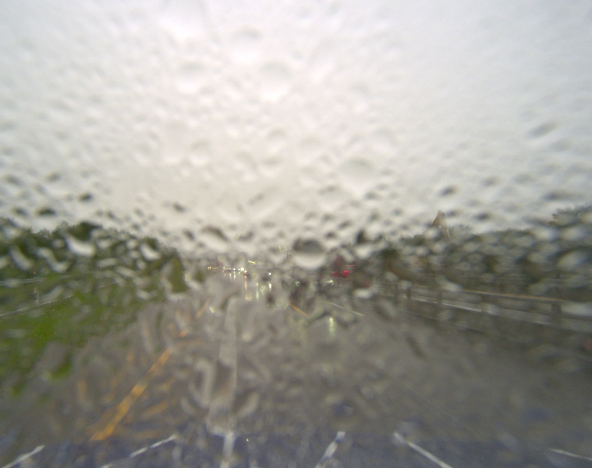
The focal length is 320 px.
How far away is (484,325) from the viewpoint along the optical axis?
294 inches

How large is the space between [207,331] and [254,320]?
6.51 feet

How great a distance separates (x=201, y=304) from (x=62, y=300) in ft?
27.0

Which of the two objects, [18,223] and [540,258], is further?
[540,258]

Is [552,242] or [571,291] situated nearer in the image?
[571,291]

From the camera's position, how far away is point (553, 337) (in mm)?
6035

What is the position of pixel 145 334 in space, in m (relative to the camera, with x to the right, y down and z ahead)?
(-3.87, 2.53, 7.35)

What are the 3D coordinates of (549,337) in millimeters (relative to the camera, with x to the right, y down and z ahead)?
(4097, 1775, 6152)

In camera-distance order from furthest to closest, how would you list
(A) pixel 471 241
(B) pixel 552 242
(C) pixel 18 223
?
1. (A) pixel 471 241
2. (B) pixel 552 242
3. (C) pixel 18 223

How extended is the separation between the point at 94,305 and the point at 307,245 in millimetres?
48225

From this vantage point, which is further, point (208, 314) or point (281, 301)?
point (281, 301)

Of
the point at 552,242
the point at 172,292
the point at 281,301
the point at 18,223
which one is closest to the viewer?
the point at 281,301

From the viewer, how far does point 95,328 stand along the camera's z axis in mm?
7382

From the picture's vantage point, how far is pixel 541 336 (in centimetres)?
626

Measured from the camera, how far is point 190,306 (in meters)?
12.7

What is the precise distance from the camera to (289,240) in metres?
50.8

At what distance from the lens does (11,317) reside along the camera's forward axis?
27.9 ft

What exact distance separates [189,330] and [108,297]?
459 inches

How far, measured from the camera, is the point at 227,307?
39.7 feet

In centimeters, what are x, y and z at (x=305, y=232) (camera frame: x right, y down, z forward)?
(69, -9, 5116)

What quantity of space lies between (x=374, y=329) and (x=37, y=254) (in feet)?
129

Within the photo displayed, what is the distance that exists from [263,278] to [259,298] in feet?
66.4

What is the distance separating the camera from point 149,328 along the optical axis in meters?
8.12
